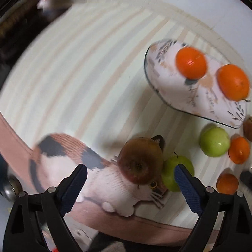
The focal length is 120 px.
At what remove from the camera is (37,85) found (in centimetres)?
19.1

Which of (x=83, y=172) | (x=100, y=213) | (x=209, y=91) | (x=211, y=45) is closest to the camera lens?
(x=83, y=172)

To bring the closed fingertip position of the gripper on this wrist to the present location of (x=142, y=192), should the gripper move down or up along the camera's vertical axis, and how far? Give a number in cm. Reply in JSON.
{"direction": "down", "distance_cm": 7.4}

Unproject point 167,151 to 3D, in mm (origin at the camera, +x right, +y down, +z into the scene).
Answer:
(71, 44, 190)

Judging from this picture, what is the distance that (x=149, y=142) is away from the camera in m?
0.146

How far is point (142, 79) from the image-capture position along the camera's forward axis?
0.200 meters

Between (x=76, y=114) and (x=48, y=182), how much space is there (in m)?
0.143

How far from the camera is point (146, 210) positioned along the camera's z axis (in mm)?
178

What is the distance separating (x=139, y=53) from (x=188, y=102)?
0.135 m

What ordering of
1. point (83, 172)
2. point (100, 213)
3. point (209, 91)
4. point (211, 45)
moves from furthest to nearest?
point (211, 45)
point (209, 91)
point (100, 213)
point (83, 172)

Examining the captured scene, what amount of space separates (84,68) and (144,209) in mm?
285

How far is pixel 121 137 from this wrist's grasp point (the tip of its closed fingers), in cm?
6.5

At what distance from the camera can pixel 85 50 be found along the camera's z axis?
20.2cm

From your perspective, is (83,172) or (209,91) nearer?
(83,172)

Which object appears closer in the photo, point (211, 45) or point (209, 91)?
point (209, 91)

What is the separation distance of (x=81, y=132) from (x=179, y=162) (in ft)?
0.518

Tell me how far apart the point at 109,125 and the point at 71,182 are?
0.123 meters

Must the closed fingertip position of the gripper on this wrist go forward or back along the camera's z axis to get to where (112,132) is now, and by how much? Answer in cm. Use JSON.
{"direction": "forward", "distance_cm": 6.0}

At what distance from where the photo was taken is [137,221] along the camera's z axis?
17.4cm

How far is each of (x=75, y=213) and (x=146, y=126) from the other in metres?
0.218

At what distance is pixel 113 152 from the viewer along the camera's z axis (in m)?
0.186

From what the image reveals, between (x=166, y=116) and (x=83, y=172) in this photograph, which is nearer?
(x=83, y=172)

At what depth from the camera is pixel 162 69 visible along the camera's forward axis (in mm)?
195

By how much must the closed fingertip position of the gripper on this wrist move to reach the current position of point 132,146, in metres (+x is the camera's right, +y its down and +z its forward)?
(0.004, -0.016, 0.016)

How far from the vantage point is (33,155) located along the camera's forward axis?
0.178 m

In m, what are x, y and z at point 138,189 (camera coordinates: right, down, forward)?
(0.021, 0.108, 0.181)

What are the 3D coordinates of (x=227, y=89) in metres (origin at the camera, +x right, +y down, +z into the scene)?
(0.204, -0.078, 0.166)
